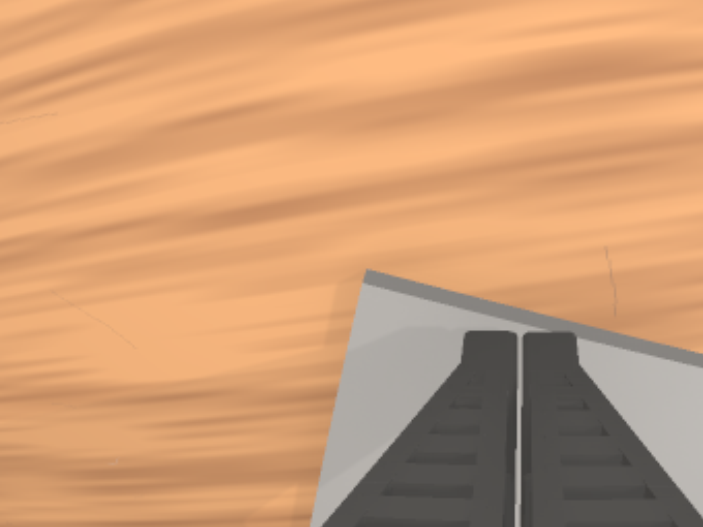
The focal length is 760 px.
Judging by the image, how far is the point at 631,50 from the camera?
10.1 centimetres

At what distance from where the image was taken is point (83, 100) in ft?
0.397

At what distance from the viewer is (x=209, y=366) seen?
0.468ft

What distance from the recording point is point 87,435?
0.520ft

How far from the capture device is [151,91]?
0.388ft

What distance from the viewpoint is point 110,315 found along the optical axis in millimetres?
141
